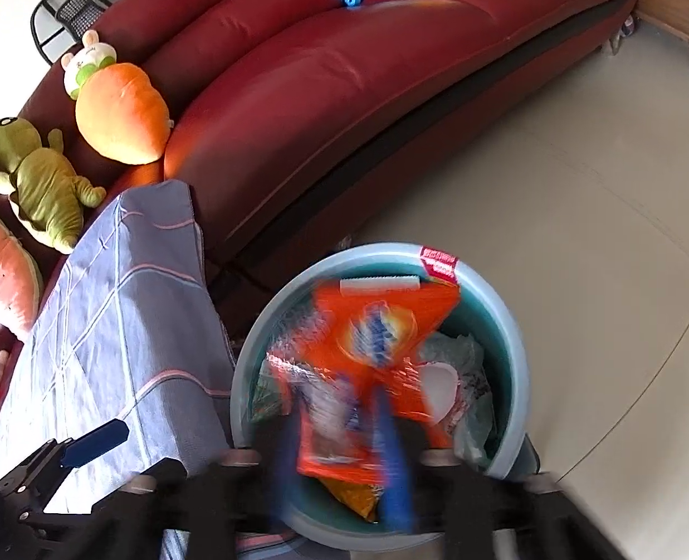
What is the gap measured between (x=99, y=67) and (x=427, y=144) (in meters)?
0.880

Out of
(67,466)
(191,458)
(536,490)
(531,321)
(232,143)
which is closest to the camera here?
(536,490)

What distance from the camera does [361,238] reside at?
2.799 feet

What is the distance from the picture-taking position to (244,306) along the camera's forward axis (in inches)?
27.91

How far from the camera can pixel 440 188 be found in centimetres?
81.6

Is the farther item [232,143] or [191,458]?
[232,143]

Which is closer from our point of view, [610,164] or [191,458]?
[191,458]

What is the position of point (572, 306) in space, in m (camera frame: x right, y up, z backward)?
(0.444, -0.043, -0.557)

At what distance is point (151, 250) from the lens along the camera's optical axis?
0.381m

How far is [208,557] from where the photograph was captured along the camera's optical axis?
1.58 inches

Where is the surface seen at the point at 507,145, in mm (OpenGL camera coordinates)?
(428, 363, -786)

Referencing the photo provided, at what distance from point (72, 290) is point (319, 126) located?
492mm

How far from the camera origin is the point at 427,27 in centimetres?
48.9

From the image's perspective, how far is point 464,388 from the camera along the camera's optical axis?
0.829 feet

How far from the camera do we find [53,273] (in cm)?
77.8

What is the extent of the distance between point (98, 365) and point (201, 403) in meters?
0.162

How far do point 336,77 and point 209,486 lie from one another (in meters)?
0.572

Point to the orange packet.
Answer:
(373, 351)
